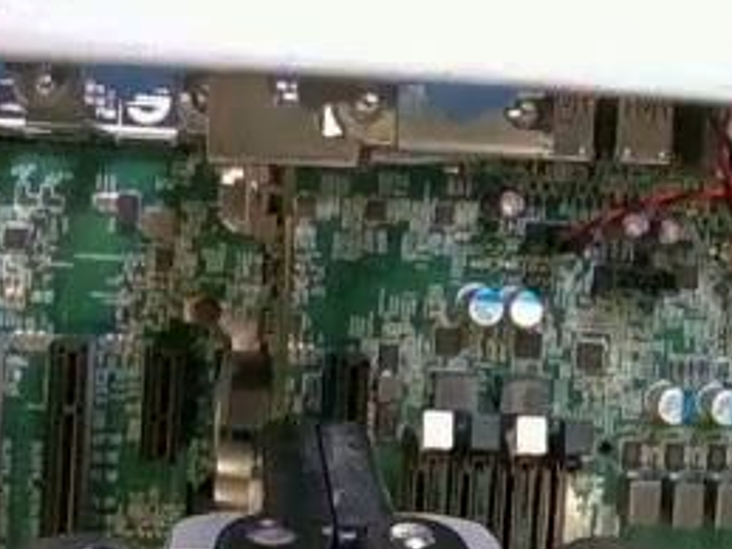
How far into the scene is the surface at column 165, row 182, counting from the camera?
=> The surface at column 165, row 182 is at a depth of 0.248m.
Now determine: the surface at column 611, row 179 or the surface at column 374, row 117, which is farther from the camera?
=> In this photo, of the surface at column 611, row 179 and the surface at column 374, row 117, the more distant one is the surface at column 611, row 179.
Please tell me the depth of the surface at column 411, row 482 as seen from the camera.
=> The surface at column 411, row 482 sits 0.260m from the camera.
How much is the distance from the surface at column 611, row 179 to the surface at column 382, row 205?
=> The straight-line distance between the surface at column 611, row 179 and the surface at column 382, row 205 is 0.053m.
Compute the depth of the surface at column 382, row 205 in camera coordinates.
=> Looking through the camera, the surface at column 382, row 205 is about 0.256m away.
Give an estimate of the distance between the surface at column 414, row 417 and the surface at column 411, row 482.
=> The vector from the surface at column 414, row 417 to the surface at column 411, row 482 has a length of 0.014m.
